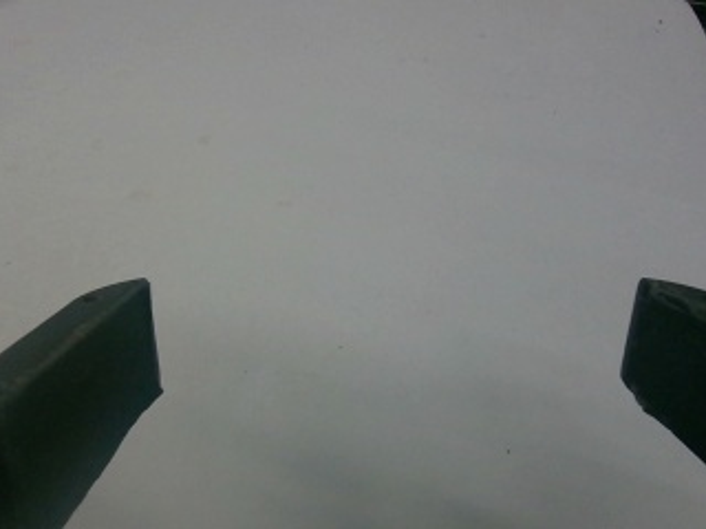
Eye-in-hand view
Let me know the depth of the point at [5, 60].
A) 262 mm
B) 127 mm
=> A) 262 mm
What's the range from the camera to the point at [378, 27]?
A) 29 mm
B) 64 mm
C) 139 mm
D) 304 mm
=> D) 304 mm
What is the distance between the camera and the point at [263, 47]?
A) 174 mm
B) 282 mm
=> B) 282 mm
